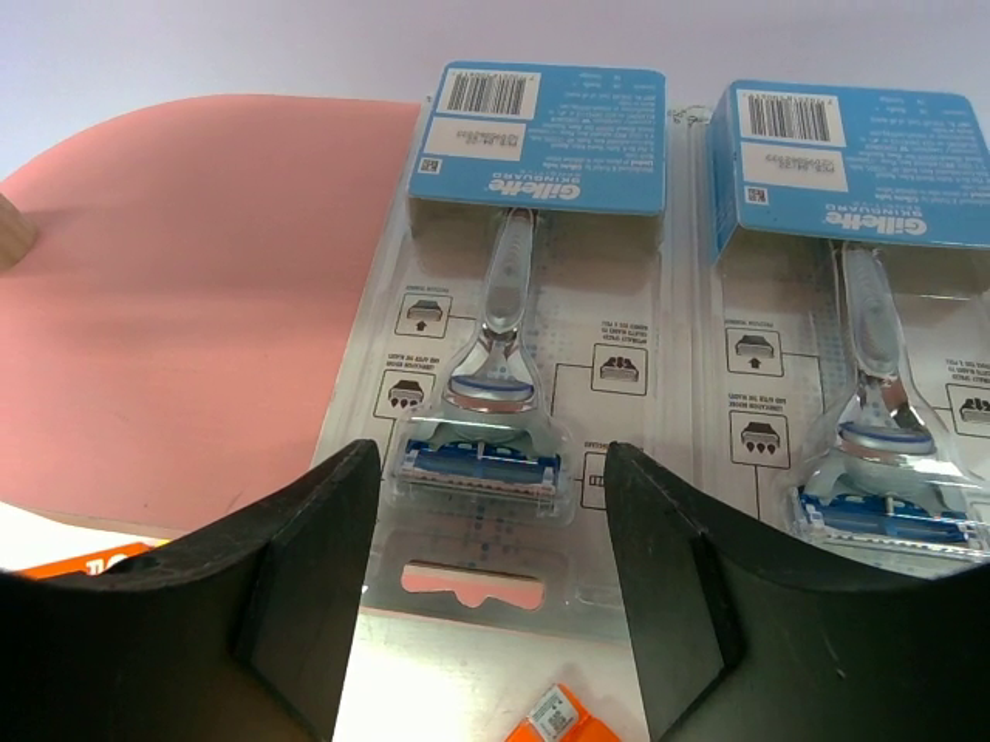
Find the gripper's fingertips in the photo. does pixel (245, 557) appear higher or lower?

Lower

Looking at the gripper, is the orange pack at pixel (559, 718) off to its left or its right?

Right

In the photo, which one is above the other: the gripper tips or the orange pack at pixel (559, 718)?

The gripper tips

